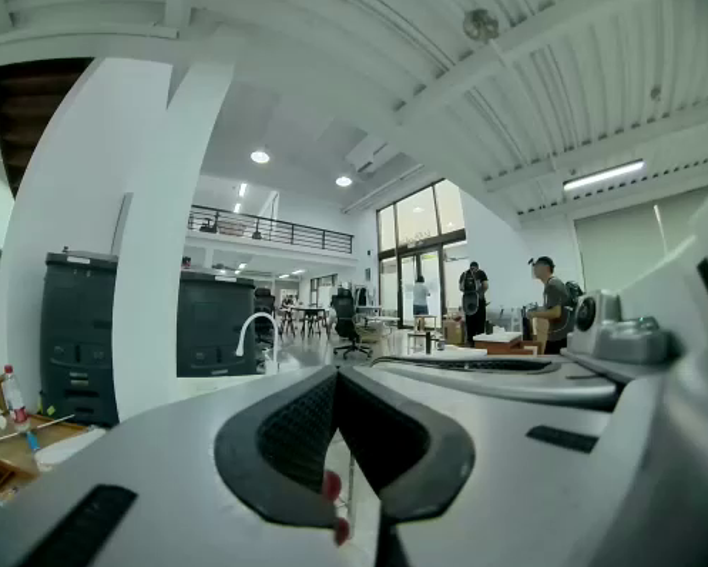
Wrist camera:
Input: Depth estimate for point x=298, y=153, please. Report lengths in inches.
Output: Maybe 192.2 inches.
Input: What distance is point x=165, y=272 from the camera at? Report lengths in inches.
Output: Depth: 24.2 inches.
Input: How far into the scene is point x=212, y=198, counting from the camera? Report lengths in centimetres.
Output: It's roughly 526.9 centimetres from the lens.
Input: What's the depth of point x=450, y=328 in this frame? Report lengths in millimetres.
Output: Looks like 4374 millimetres.
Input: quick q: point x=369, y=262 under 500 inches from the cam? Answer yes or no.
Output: Yes
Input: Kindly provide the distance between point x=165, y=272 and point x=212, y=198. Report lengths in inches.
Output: My estimate is 249.0 inches.
